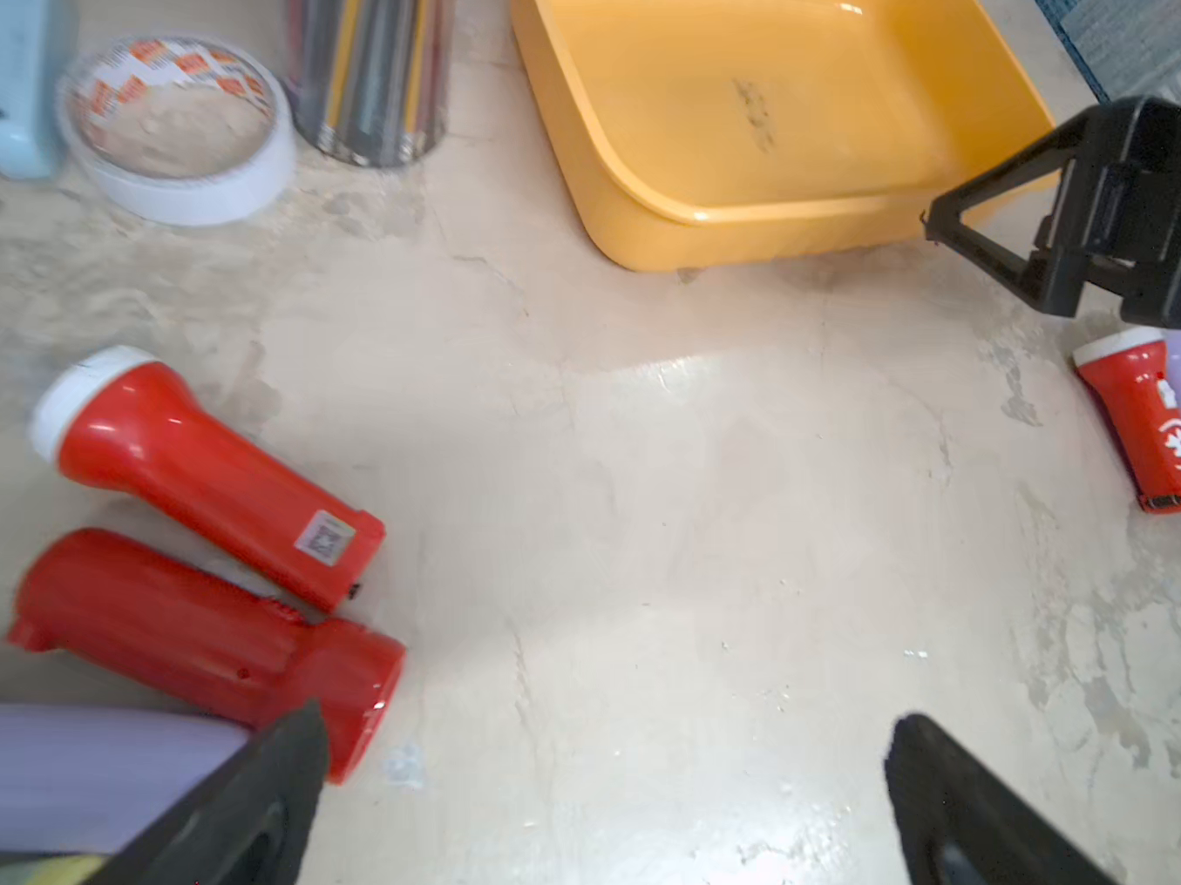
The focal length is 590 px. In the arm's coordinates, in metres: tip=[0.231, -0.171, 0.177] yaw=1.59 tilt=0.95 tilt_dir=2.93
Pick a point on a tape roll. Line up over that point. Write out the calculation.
Tape roll: pixel (111, 77)
Where the gripper would land: (492, 729)
Gap right in the image: about -0.202 m
Gap up in the image: about 0.261 m
Image right, in the arm's axes = (cos(yaw), sin(yaw)) = (cos(1.59), sin(1.59)) = (-0.019, 1.000)
Image up, in the arm's axes = (-sin(yaw), cos(yaw)) = (-1.000, -0.019)
Move = gap right * image right + gap up * image up = -0.202 * (-0.019, 1.000) + 0.261 * (-1.000, -0.019) = (-0.257, -0.207) m
Target = tip + move = (0.231, -0.171) + (-0.257, -0.207) = (-0.026, -0.378) m
Distance to move = sqrt((-0.257)^2 + (-0.207)^2) = 0.330 m
Lined up before moving (within 0.02 m)? 0.330 >= 0.02, so no
